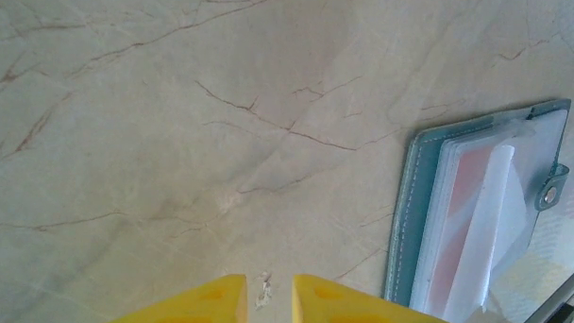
Point to the open card holder. [484, 209]
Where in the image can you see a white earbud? white earbud not found
